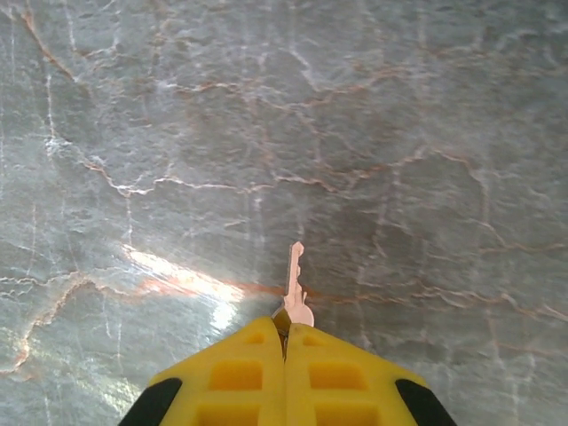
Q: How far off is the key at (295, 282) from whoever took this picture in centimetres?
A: 9.7
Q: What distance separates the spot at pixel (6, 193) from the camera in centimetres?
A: 10.6
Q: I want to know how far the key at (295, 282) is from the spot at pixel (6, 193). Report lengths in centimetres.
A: 9.3
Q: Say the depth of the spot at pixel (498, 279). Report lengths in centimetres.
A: 9.0
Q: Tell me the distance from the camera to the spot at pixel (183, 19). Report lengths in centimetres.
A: 9.1
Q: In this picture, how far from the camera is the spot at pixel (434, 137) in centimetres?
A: 8.7
